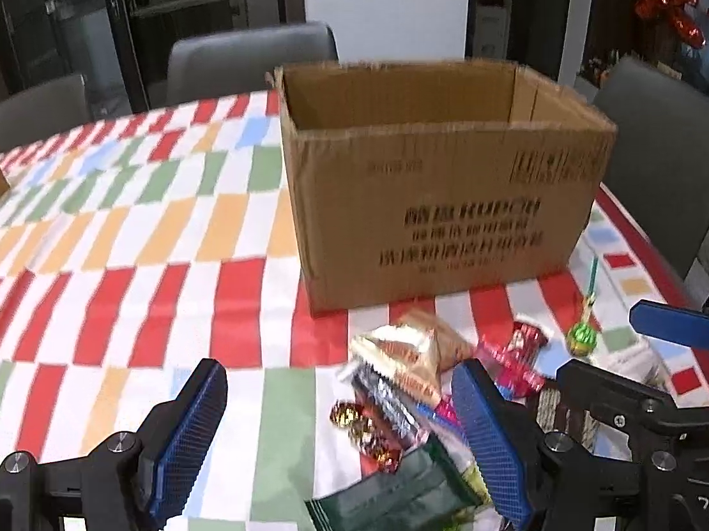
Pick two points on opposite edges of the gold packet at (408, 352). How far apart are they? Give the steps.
True size ~ 3.8 cm
Edge pixels: (388, 380), (424, 330)
Apparent size = sqrt((424 - 388)**2 + (380 - 330)**2) = 62 px
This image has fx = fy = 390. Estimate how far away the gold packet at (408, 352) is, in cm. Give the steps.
Depth = focal length * true size / apparent size = 390 * 3.8 / 62 = 23.9 cm
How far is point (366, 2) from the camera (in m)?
1.16
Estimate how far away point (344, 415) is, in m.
0.24
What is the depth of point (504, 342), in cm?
27.8
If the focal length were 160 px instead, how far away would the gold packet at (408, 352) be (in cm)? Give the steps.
Depth = focal length * true size / apparent size = 160 * 3.8 / 62 = 9.8 cm
